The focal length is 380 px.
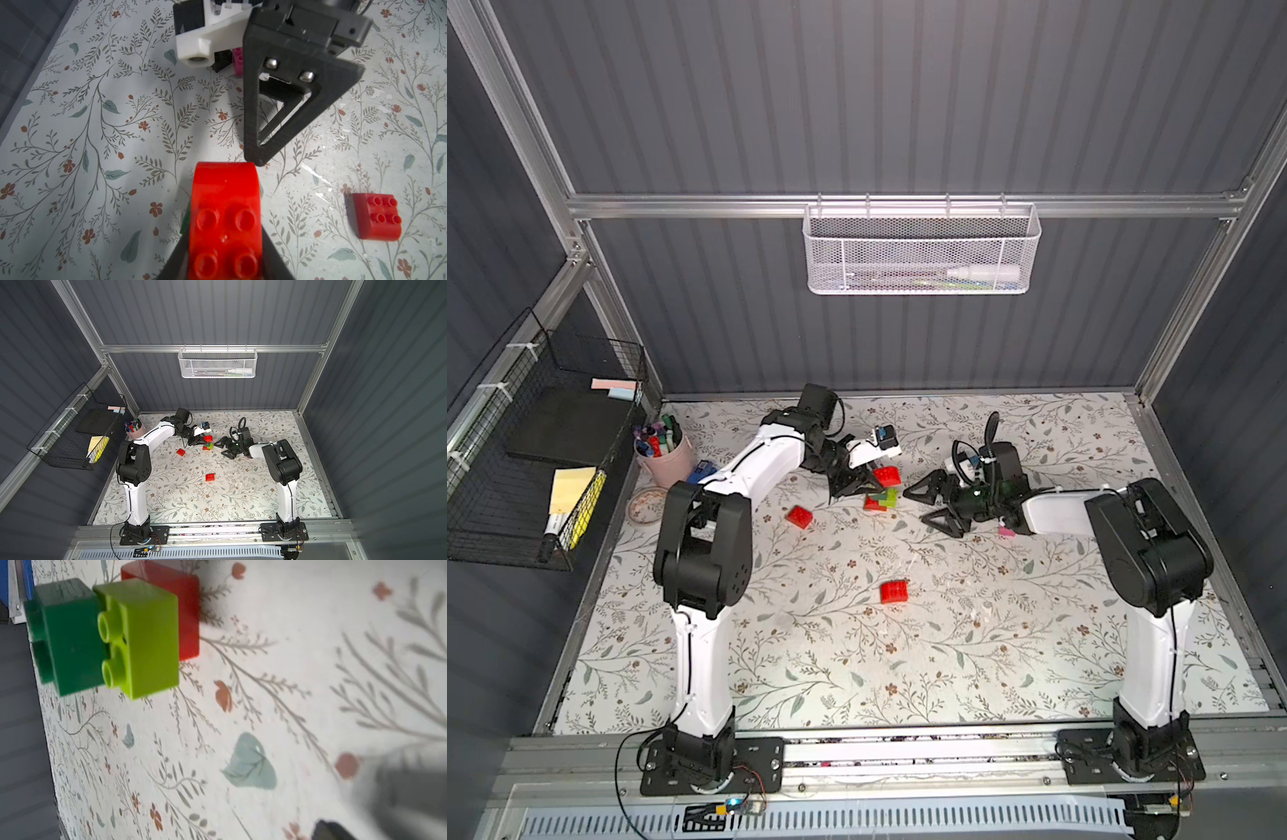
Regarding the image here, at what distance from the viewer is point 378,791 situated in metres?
0.105

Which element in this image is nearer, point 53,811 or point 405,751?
point 405,751

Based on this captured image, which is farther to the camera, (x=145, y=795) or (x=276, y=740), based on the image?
(x=145, y=795)

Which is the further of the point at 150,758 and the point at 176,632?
the point at 150,758

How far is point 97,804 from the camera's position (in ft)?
1.286

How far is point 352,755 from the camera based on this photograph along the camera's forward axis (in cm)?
10.8

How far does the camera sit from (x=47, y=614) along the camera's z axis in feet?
0.370

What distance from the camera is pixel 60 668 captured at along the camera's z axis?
122 millimetres

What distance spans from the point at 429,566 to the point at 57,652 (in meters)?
0.104

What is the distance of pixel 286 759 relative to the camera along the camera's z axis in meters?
0.129

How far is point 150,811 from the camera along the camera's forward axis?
10.03 inches

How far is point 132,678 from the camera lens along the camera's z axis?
0.121m

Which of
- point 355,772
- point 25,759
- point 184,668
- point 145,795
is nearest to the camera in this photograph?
point 355,772

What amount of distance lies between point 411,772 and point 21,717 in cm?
67.0

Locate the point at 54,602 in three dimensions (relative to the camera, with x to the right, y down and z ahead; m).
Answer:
(-0.057, -0.030, 0.114)

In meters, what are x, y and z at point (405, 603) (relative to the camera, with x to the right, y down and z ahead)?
(0.037, -0.019, 0.084)

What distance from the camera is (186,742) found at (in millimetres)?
185

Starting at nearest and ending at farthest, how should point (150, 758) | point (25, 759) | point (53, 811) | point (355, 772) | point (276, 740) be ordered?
point (355, 772) < point (276, 740) < point (150, 758) < point (25, 759) < point (53, 811)

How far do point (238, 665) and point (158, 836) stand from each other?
15.8cm

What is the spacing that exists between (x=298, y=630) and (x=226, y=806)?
87 mm

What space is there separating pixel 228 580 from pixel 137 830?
0.699 ft

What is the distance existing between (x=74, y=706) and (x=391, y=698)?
350 millimetres

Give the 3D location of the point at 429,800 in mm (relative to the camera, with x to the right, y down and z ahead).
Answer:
(43, 19, 95)
